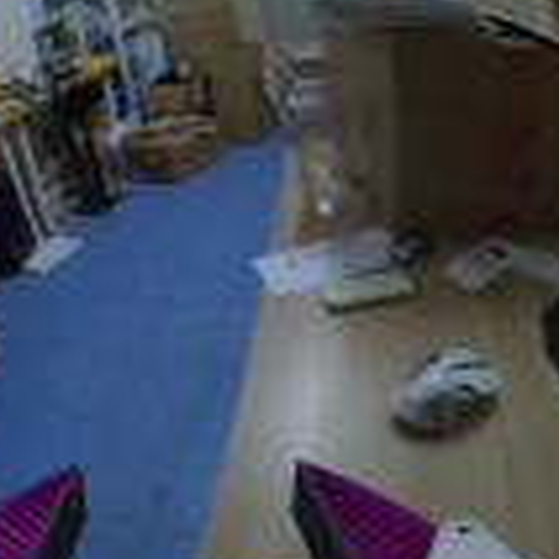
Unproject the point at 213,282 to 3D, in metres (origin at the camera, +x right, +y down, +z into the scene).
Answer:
(-0.271, 0.010, 1.904)

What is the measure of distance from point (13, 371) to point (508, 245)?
1632 mm

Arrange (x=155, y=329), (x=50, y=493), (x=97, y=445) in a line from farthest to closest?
1. (x=155, y=329)
2. (x=97, y=445)
3. (x=50, y=493)

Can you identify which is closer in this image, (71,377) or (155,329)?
(71,377)

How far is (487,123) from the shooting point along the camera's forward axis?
0.581 m

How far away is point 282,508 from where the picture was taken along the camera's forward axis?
0.358 metres

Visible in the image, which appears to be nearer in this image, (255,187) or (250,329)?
(250,329)

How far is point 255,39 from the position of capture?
138.94 inches

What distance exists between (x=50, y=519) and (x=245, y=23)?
157.97 inches

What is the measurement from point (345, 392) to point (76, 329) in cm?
149.5

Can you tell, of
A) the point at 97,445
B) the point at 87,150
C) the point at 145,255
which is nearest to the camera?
the point at 97,445

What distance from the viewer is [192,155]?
2782 millimetres

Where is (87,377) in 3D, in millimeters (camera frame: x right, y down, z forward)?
(-653, 339, 1466)

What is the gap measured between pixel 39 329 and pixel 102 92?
6.530ft

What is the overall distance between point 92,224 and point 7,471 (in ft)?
5.293

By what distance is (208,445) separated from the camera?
4.062 feet

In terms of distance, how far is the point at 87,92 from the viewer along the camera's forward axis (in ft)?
9.153

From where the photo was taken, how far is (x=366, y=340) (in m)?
0.525

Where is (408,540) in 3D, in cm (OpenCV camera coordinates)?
(3.9, 6.8, 10.6)

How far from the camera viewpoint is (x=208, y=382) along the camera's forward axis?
4.729 ft

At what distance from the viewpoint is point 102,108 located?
290.5 centimetres

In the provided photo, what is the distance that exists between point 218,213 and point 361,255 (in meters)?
1.814

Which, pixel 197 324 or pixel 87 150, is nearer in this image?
pixel 197 324
